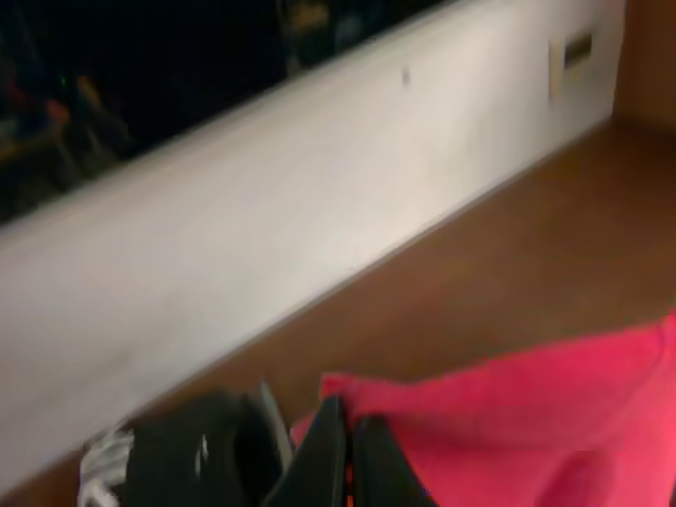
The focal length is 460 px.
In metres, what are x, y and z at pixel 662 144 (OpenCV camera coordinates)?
(0.707, -0.238, 0.961)

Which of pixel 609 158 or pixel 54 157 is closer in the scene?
pixel 54 157

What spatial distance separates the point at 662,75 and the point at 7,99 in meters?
1.197

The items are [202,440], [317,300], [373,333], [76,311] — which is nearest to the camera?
[202,440]

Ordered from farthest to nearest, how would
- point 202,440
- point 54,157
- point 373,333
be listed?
point 373,333 → point 54,157 → point 202,440

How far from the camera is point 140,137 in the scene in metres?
0.678

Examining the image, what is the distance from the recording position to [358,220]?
87.6 cm

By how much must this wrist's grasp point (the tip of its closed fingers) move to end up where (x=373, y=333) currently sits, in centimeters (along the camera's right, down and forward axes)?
(6.2, 10.9, 72.3)

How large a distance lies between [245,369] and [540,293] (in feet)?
1.776

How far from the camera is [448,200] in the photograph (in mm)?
966

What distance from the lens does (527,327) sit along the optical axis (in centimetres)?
73.3

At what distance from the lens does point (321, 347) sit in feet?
2.728

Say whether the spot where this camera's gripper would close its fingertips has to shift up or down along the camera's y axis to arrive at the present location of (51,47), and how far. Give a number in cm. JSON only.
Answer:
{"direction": "up", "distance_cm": 29.5}

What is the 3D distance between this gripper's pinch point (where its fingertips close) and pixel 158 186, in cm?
64.2

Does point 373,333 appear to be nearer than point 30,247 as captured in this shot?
No

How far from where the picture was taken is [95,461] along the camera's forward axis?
59.3 cm

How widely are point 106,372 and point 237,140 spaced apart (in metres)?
0.449

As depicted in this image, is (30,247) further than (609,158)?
No

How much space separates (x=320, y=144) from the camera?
757 mm

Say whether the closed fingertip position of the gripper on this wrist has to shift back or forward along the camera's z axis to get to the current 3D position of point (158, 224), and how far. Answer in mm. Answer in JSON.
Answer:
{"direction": "forward", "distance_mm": 600}

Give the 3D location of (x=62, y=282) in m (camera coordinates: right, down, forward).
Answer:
(-0.397, 0.042, 0.670)

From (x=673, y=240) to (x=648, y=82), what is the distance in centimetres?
43.7

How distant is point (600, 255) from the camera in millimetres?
794

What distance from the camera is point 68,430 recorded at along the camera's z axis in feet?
2.620

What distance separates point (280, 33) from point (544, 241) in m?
0.594

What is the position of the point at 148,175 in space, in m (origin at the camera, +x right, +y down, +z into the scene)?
(-0.267, -0.110, 0.654)

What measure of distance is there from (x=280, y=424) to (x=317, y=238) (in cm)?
32.8
